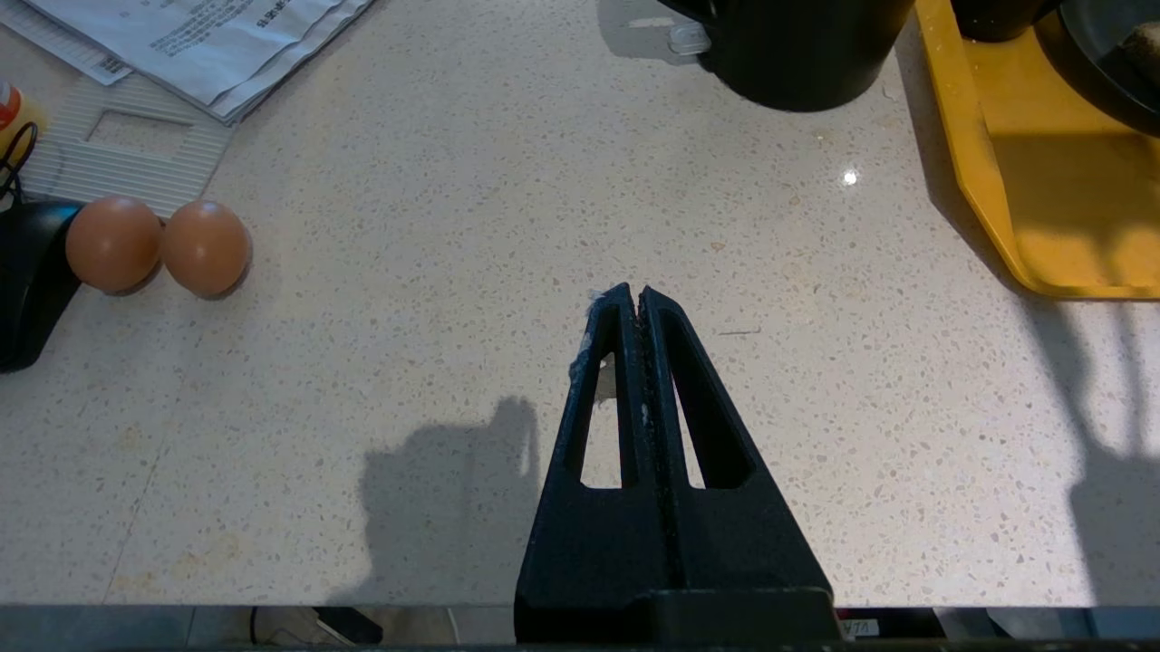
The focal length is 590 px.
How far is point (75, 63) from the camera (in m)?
0.429
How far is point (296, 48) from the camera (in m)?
0.435
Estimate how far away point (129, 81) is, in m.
0.425
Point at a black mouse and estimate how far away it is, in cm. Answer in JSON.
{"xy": [38, 279], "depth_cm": 35.3}
